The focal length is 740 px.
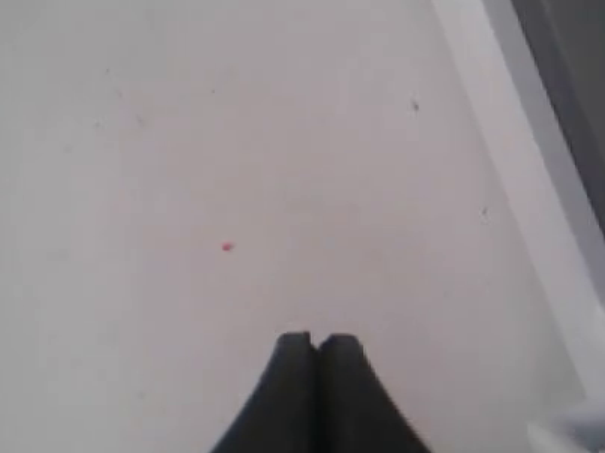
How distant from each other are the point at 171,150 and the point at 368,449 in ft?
0.937

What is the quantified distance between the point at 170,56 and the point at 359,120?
0.097 meters

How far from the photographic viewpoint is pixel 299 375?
0.331 ft

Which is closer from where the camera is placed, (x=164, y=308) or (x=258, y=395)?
(x=258, y=395)

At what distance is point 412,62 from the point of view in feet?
1.171

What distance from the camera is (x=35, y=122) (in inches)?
13.96

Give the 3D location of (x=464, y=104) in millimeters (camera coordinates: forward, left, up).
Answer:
(355, -78, 59)

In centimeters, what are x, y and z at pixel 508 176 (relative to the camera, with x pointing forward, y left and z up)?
(35.2, -9.8, 2.4)

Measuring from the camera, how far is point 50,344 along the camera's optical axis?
0.346 metres

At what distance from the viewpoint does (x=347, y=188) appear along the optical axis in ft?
1.153

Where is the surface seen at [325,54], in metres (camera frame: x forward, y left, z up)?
(0.357, -0.011, 0.084)

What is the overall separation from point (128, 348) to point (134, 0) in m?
0.168

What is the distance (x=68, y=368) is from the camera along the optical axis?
0.345 metres

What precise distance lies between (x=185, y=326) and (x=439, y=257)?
12.3 cm

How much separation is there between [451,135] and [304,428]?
0.282 m

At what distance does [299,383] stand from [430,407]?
25.9cm

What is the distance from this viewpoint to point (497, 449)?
0.341 metres

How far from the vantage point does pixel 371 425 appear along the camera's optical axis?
0.088 meters

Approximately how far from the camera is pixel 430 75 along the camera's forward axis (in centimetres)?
35.6

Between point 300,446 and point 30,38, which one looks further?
point 30,38

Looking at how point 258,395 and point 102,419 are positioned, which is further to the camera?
point 102,419
